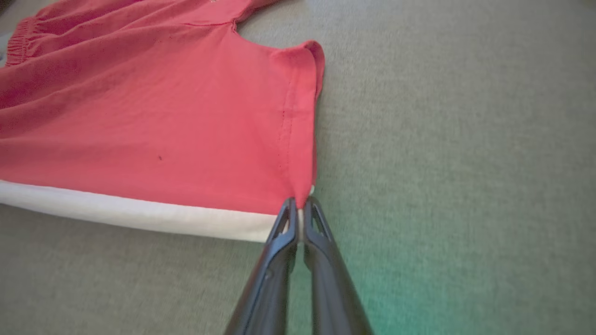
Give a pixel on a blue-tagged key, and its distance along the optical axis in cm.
No blue-tagged key visible

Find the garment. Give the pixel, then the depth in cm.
139,121, 16.5 cm

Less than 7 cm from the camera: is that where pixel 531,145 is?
No

